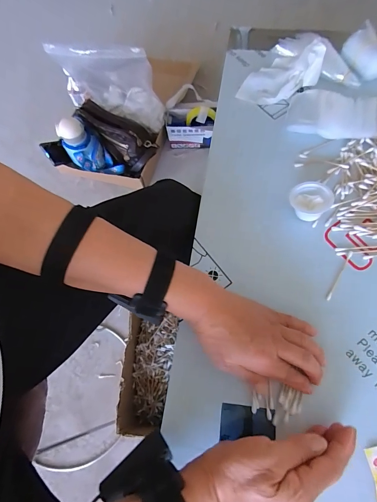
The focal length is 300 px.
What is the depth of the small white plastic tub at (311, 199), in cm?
40.4
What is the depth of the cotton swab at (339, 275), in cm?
37.9
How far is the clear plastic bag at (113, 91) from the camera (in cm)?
87.7
